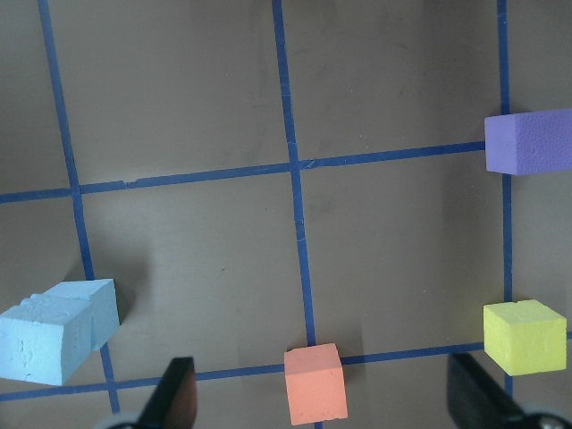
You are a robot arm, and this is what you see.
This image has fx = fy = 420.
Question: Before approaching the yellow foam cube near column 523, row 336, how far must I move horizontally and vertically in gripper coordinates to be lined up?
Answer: right 23.4 centimeters; down 10.0 centimeters

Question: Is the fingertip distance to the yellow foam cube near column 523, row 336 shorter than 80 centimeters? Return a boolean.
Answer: true

